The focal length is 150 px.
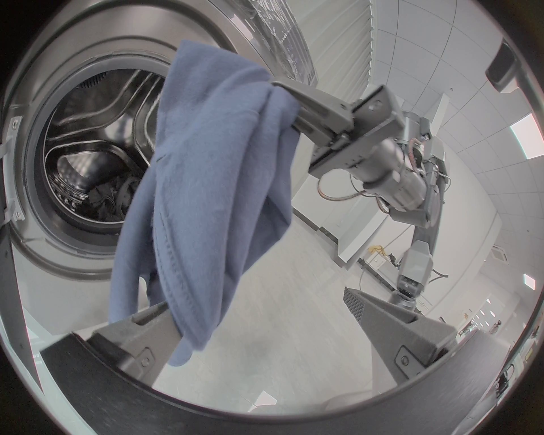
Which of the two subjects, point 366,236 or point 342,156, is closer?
point 342,156

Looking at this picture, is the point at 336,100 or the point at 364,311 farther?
the point at 336,100

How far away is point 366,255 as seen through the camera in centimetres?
217.8

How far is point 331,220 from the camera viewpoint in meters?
2.504

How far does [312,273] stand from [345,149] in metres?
1.268

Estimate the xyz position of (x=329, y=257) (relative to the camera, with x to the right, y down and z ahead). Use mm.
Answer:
(753, 521, 1799)

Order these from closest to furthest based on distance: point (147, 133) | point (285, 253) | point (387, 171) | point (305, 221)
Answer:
point (387, 171), point (147, 133), point (285, 253), point (305, 221)

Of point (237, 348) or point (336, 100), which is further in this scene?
point (237, 348)

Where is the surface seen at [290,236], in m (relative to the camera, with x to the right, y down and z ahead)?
(0.217, 0.216, 1.670)

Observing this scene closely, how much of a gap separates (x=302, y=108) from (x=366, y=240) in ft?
6.210

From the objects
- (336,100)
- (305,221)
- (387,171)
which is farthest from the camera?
(305,221)

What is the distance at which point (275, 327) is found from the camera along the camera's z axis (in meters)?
0.583

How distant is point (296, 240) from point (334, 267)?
1.862ft

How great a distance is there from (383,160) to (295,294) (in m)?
0.925

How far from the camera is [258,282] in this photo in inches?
30.99

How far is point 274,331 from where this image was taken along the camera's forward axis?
558 millimetres

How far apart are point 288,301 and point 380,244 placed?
7.049ft

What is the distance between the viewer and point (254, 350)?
440 millimetres

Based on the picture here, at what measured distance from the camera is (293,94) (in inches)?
3.66

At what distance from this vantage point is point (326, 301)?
3.155 feet

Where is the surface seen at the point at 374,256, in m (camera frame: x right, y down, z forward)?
(1.736, 0.669, 2.127)

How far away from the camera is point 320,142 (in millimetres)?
125

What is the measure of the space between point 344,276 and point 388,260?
4.147ft
